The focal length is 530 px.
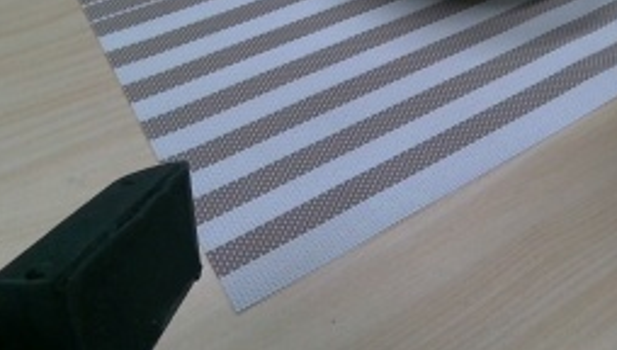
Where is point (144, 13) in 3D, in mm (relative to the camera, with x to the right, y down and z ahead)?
(-78, -79, 266)

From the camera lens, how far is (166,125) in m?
0.230

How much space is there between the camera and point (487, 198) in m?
0.206

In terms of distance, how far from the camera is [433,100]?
232 mm

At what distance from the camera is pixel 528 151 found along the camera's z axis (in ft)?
0.710

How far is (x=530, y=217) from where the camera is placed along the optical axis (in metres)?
0.201

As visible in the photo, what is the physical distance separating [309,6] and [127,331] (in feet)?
0.717

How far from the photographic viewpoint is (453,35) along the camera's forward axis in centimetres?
25.3

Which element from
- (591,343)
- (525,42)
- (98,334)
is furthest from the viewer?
(525,42)

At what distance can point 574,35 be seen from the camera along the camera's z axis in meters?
0.252

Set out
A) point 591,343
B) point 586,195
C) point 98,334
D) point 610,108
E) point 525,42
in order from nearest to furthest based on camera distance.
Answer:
point 98,334 → point 591,343 → point 586,195 → point 610,108 → point 525,42

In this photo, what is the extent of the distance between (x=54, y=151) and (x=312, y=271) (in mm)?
116

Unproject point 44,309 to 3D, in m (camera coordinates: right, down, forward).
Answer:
(-0.030, 0.016, 0.066)

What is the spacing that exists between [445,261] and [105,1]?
0.206 metres

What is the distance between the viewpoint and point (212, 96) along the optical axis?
238 millimetres

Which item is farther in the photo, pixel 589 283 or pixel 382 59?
pixel 382 59

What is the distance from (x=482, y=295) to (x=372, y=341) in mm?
43

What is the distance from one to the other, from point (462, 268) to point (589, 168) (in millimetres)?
75

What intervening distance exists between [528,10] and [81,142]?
0.221 meters

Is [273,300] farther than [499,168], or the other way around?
[499,168]

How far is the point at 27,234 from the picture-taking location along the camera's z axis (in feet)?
0.679

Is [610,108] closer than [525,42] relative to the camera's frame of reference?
Yes

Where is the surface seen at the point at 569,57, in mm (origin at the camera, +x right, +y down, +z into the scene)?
(129, -58, 244)
